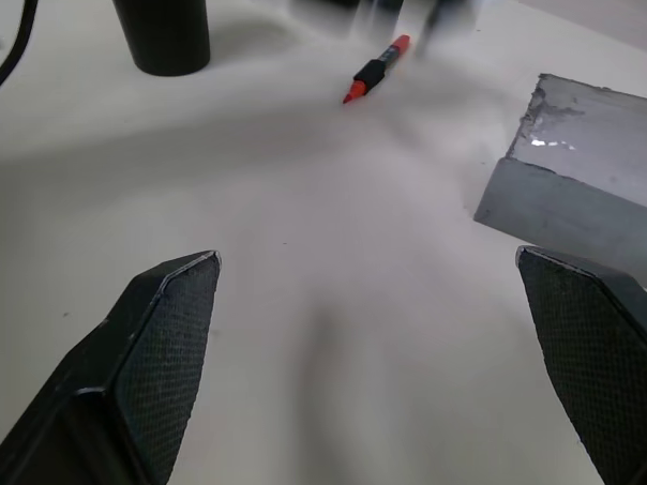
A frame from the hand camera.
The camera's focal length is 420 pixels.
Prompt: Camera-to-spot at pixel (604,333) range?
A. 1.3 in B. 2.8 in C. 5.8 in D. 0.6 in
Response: B. 2.8 in

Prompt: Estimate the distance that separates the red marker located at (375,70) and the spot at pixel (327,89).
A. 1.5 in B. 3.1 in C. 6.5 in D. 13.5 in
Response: A. 1.5 in

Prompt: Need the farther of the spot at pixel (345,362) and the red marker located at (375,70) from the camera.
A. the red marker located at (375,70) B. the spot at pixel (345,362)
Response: A. the red marker located at (375,70)

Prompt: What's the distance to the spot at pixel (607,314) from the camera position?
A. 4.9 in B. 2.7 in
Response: B. 2.7 in

